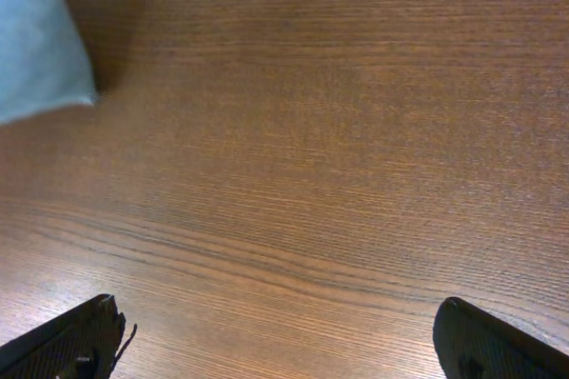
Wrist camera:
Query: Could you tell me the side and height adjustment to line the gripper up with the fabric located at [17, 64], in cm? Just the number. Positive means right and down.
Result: -18.4, -5.1
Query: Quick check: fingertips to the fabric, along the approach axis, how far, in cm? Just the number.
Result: 17.9
